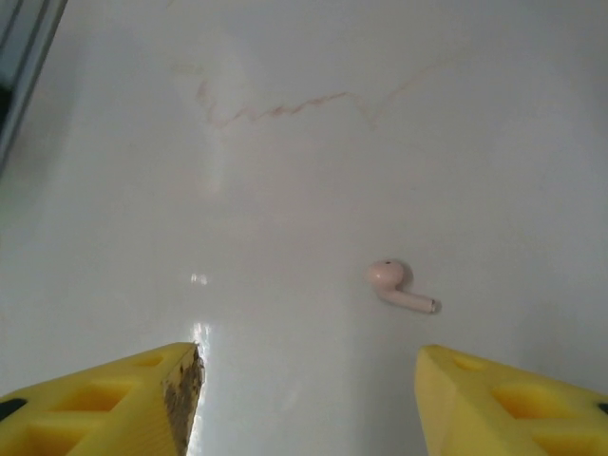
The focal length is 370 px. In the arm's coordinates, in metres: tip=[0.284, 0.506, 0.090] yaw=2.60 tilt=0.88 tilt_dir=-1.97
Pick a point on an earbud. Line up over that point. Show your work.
Earbud: pixel (387, 273)
Spot straight below the gripper: (335, 371)
Error right in the picture ≈ 0.024 m
Error up in the picture ≈ 0.041 m
Picture right, in the arm's axes = (cos(yaw), sin(yaw)) = (cos(2.60), sin(2.60)) = (-0.857, 0.516)
Picture up, in the arm's axes = (-sin(yaw), cos(yaw)) = (-0.516, -0.857)
Move = error right × picture right + error up × picture up = 0.024 × (-0.857, 0.516) + 0.041 × (-0.516, -0.857) = (-0.042, -0.023) m
Target = tip + move = (0.284, 0.506) + (-0.042, -0.023) = (0.242, 0.483) m
Distance to move = √((-0.042)² + (-0.023)²) = 0.048 m
Lined up already (within 0.02 m)? 0.048 ≥ 0.02, so no
